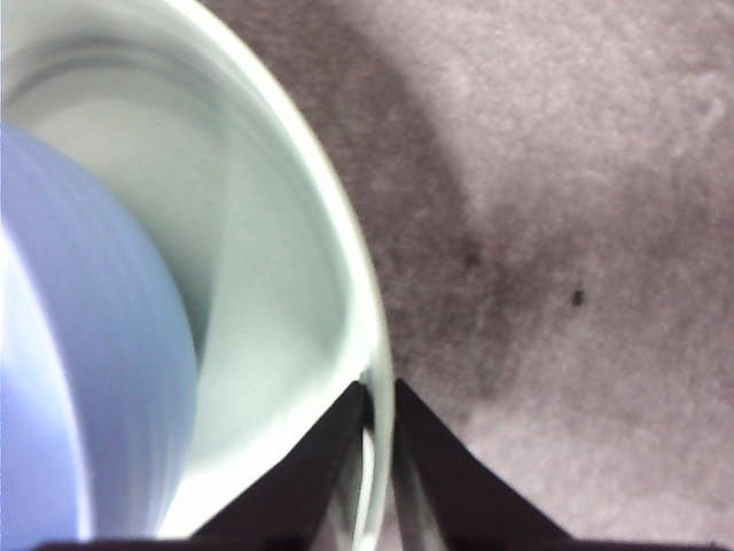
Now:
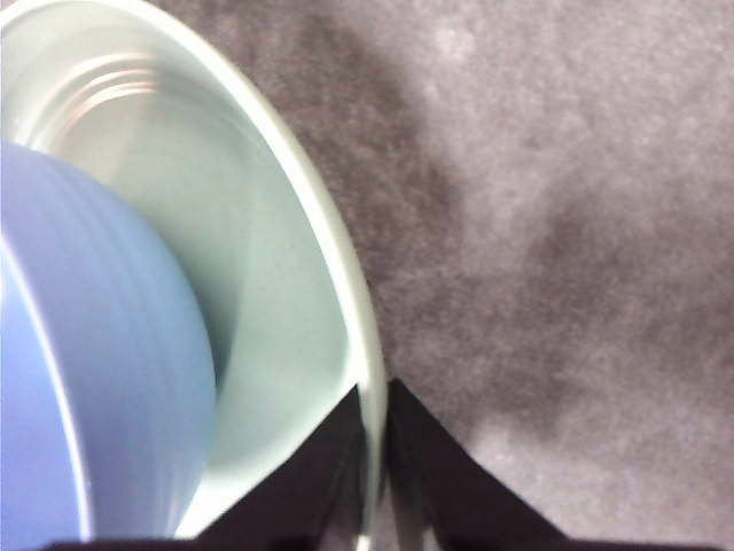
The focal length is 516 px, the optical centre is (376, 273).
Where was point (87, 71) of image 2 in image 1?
out of view
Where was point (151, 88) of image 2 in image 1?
out of view
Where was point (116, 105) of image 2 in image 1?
out of view
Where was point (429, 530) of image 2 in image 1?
on the gripper
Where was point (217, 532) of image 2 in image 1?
on the gripper
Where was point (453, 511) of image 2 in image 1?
on the gripper
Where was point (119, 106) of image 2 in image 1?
out of view
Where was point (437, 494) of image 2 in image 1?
on the gripper
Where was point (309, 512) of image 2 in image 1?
on the gripper
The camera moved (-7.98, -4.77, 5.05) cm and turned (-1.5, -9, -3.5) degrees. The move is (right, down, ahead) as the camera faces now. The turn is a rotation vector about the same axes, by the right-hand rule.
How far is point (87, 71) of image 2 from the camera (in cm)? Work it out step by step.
Match in image 1: out of view, so can't triangulate
Depth ≈ 14.3 cm
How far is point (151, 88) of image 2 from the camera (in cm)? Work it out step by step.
Match in image 1: out of view, so can't triangulate
Depth ≈ 13.9 cm
